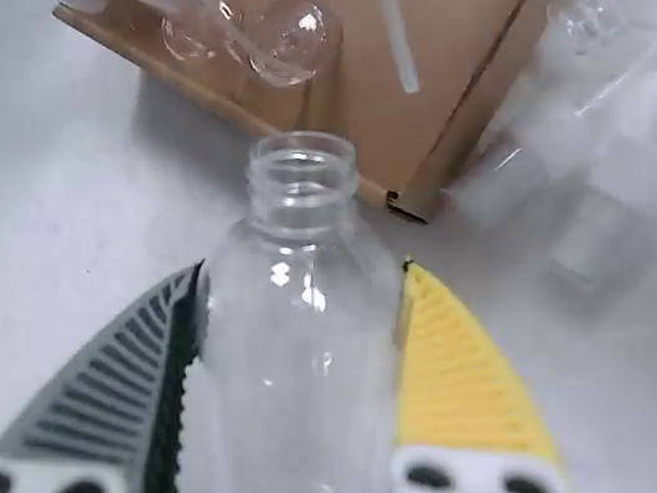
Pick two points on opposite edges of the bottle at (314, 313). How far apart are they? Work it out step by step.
Physical span ≈ 4.6 cm
Endpoints: (203, 313), (396, 313)
Apparent span = 396 − 203 = 193 px
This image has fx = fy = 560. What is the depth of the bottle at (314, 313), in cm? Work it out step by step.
Distance = focal length × physical span / apparent span = 560 × 4.6 / 193 = 13.3 cm
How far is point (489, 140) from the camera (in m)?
0.18
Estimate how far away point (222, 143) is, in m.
0.24
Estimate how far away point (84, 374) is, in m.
0.11
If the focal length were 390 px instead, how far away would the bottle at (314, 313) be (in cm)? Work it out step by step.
Distance = focal length × physical span / apparent span = 390 × 4.6 / 193 = 9.3 cm
